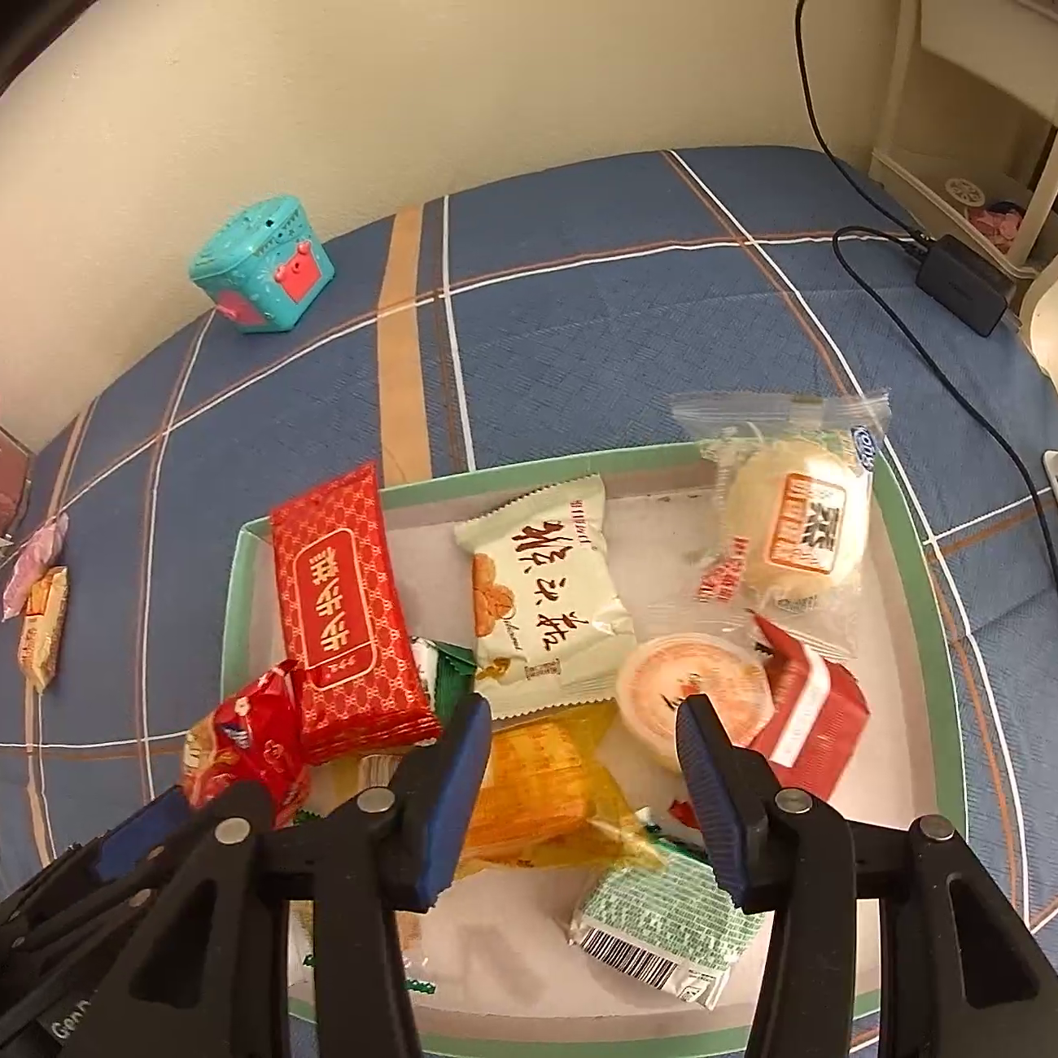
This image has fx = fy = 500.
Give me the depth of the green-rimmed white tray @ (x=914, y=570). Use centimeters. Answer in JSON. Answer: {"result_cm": 16.4}
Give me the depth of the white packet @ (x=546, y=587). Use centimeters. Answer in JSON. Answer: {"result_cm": 18.1}
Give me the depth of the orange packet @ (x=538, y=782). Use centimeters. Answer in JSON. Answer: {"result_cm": 13.4}
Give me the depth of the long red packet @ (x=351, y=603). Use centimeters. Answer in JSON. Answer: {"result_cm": 16.8}
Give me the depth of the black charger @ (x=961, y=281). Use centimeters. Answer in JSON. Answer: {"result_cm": 21.3}
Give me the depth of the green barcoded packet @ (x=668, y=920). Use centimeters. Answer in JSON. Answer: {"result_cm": 13.2}
